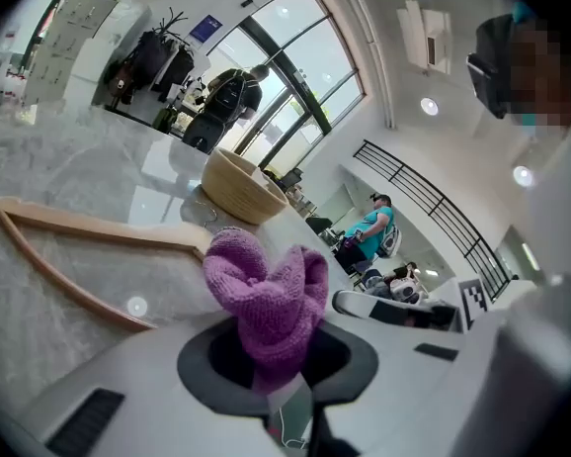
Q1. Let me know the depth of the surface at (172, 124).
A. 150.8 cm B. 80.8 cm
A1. A

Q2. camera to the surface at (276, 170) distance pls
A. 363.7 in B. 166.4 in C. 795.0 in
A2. B

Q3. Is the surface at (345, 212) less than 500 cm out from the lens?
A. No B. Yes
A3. A

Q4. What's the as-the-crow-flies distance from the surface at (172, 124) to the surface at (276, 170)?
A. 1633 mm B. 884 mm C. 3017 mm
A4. C

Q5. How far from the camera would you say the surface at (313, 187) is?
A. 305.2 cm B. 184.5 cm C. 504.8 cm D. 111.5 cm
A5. C

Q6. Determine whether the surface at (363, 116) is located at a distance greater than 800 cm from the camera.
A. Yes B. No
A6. B

